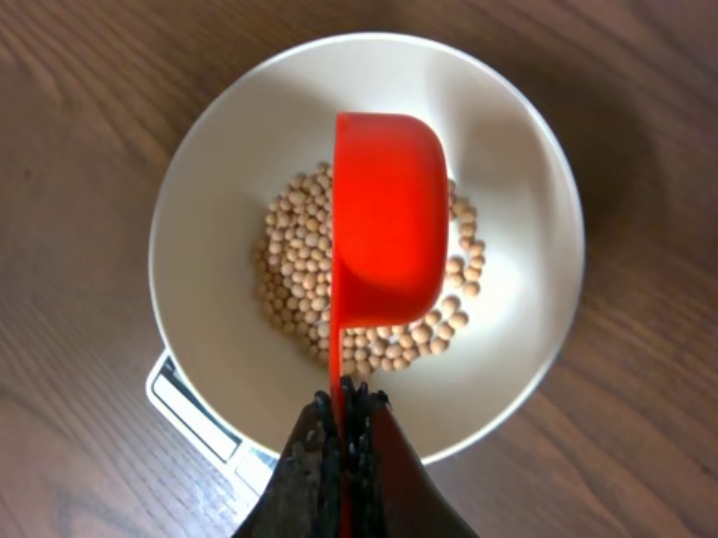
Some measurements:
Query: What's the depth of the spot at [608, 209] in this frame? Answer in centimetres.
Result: 26.0 centimetres
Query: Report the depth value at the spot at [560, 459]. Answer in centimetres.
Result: 25.3 centimetres
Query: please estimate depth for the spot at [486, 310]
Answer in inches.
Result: 8.8 inches
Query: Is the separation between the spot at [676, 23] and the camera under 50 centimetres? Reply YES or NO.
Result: YES
